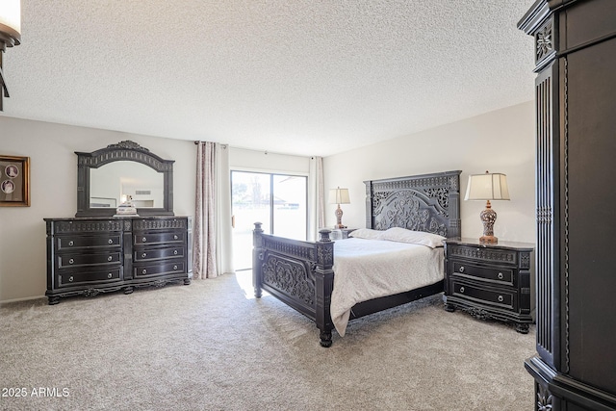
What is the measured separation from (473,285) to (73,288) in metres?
4.83

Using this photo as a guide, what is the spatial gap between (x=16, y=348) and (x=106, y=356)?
0.84 m

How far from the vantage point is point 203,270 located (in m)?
4.93

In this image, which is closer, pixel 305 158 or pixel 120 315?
pixel 120 315

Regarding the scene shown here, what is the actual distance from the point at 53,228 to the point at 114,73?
2.32 m

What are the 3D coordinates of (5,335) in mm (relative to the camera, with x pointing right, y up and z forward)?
(-2824, -1212, 2709)

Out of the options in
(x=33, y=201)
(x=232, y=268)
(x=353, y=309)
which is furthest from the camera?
(x=232, y=268)

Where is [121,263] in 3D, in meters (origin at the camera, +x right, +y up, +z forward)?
(-2.58, -0.80, 4.02)

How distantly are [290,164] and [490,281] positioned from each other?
13.9ft

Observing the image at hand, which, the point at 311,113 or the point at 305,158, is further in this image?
the point at 305,158

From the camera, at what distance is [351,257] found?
275 cm

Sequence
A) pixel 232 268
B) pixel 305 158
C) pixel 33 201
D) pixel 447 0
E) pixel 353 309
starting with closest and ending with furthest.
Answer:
pixel 447 0 < pixel 353 309 < pixel 33 201 < pixel 232 268 < pixel 305 158

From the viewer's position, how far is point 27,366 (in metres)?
2.19

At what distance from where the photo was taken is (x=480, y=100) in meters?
3.22

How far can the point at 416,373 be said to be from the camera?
6.84 ft

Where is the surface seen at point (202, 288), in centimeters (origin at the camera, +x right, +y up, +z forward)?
(-157, -124, 434)

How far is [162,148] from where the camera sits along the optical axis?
4.80 m

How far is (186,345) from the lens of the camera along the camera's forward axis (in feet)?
8.36

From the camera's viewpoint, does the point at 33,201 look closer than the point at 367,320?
No

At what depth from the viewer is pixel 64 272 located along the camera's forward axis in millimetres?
3666

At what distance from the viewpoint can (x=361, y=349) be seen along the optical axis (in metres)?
2.44

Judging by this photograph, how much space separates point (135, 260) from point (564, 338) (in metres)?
4.59

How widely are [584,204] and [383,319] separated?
8.46ft
